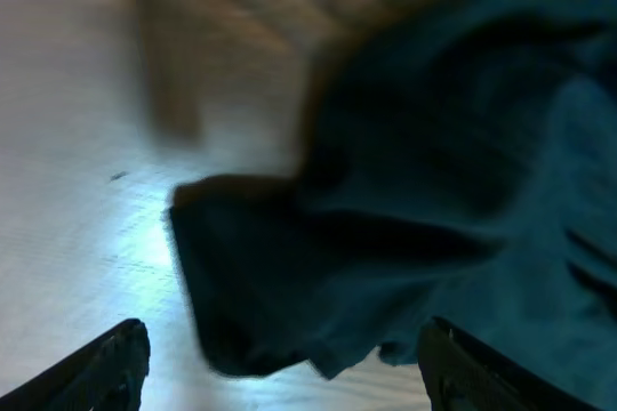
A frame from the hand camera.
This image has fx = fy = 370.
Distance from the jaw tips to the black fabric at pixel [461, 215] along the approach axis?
4.6 cm
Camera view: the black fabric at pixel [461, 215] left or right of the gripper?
right
